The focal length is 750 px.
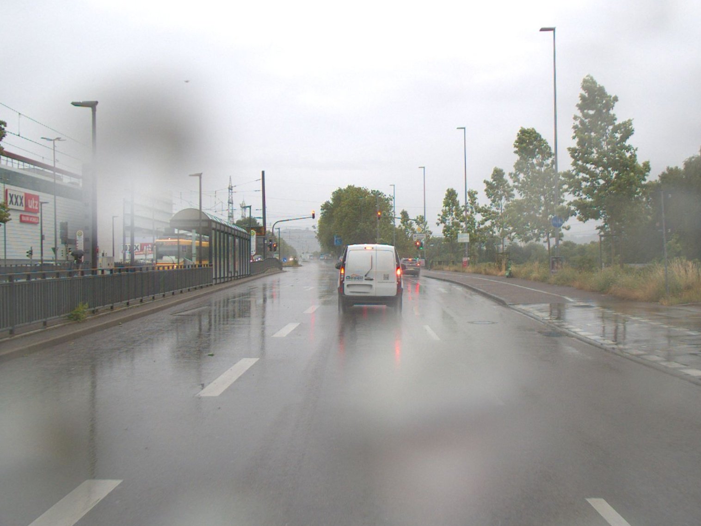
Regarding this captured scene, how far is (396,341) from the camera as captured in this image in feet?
63.2

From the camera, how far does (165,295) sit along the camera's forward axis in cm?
2372

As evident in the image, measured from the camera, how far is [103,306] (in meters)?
17.3

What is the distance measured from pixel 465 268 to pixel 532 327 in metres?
48.1

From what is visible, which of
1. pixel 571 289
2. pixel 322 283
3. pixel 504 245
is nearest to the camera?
pixel 322 283

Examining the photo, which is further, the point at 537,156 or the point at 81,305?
the point at 537,156

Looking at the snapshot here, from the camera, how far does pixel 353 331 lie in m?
19.2

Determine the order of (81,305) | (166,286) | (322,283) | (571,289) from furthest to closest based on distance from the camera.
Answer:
(571,289) → (166,286) → (322,283) → (81,305)

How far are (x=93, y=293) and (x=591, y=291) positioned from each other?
17.9 meters

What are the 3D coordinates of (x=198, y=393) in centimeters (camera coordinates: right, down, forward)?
(-164, 134, 816)

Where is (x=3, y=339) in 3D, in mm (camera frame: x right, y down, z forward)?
(-5413, 1138, 11916)

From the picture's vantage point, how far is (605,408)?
25.5ft

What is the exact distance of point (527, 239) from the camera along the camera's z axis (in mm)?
43539

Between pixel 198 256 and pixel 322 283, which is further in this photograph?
pixel 198 256

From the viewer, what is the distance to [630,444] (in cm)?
616

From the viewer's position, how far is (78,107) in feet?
57.0

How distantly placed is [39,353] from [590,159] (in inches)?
940

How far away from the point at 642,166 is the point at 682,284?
8.24 m

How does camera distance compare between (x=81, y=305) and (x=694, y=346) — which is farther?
(x=81, y=305)

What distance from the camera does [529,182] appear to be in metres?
45.1

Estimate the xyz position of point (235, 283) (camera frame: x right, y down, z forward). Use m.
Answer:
(-5.70, 0.98, 37.42)

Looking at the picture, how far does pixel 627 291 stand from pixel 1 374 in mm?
19510

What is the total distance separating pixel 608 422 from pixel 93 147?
540 inches
